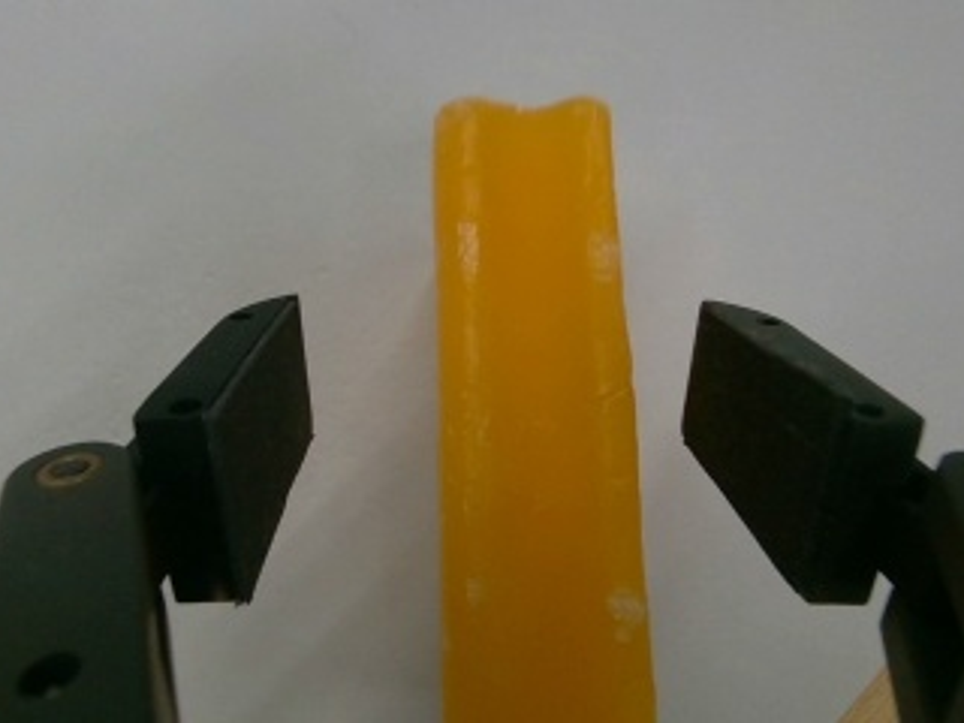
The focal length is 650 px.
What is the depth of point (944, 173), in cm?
17.4
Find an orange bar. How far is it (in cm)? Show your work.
Location: (546, 613)
Endpoints: (442, 413), (635, 409)
Span in the image = √((635 - 442)² + (413 - 409)²) = 193 px
Real span ≈ 2.9 cm
Depth = focal length × real span / span in the image = 650 × 2.9 / 193 = 9.8 cm
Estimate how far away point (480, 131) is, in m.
0.11
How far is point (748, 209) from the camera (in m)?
0.17
